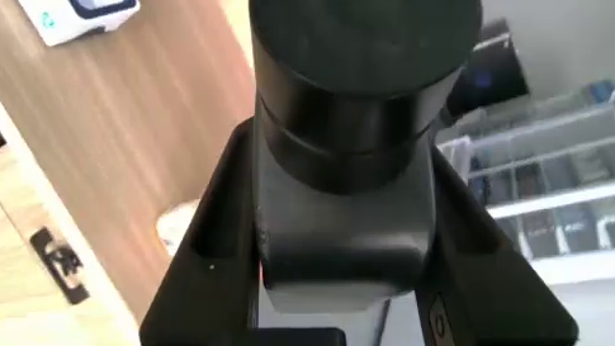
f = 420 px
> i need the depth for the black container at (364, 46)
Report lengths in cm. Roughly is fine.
6 cm
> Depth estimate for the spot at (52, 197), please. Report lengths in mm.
435 mm
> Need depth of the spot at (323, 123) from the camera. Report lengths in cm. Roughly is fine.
6 cm
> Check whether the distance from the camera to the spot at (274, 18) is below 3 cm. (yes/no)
No
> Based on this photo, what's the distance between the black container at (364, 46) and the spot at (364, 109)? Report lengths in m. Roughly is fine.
0.01 m
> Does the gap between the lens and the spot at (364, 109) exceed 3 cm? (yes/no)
Yes
